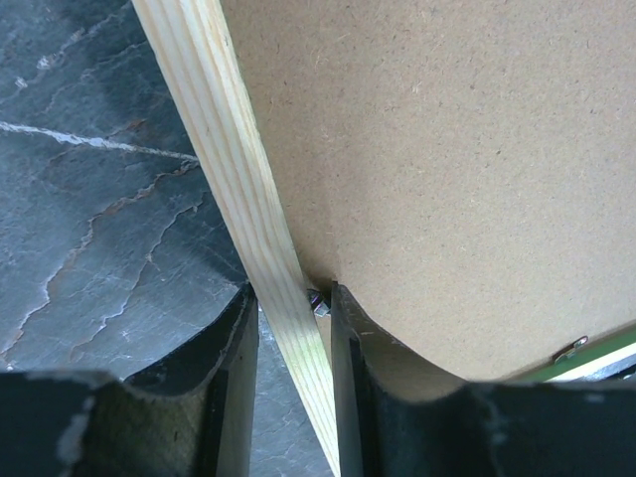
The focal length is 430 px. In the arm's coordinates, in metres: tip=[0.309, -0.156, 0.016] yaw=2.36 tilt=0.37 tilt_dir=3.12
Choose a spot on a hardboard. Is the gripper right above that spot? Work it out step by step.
Hardboard: at (488, 129)
Going straight down, the gripper lands at: (295, 293)
Error right in the image ~ 0.067 m
Error up in the image ~ 0.051 m
Image right, in the arm's axes = (cos(yaw), sin(yaw)) = (cos(2.36), sin(2.36)) = (-0.710, 0.704)
Image up, in the arm's axes = (-sin(yaw), cos(yaw)) = (-0.704, -0.710)
Move = error right * image right + error up * image up = 0.067 * (-0.710, 0.704) + 0.051 * (-0.704, -0.710) = (-0.083, 0.011) m
Goal = tip + move = (0.309, -0.156) + (-0.083, 0.011) = (0.226, -0.145) m
Distance to move = sqrt((-0.083)**2 + 0.011**2) = 0.084 m
Lined up (within 0.02 m)? 0.084 >= 0.02, so no
